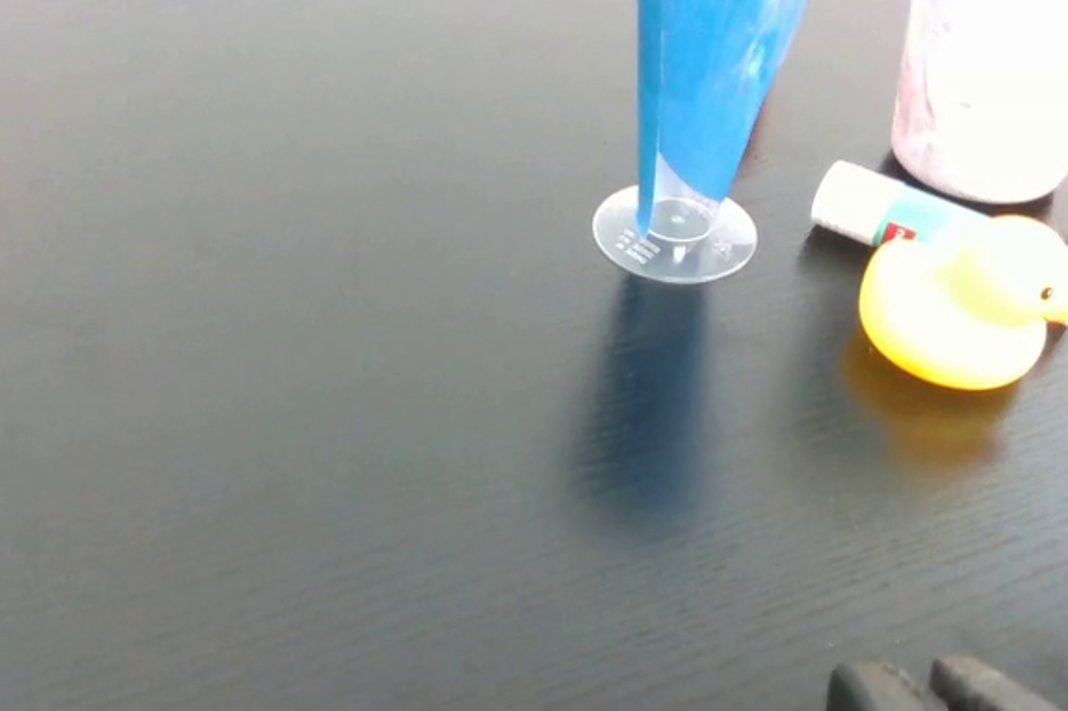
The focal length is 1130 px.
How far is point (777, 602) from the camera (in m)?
0.259
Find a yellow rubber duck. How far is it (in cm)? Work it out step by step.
Location: (959, 314)
Edges: (968, 238), (968, 388)
Apparent size = 388 − 238 = 150 px
True size ≈ 4.0 cm
Distance = focal length × true size ÷ apparent size = 1130 × 4.0 ÷ 150 = 30.1 cm
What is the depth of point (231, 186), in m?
0.374
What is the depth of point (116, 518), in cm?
27.0
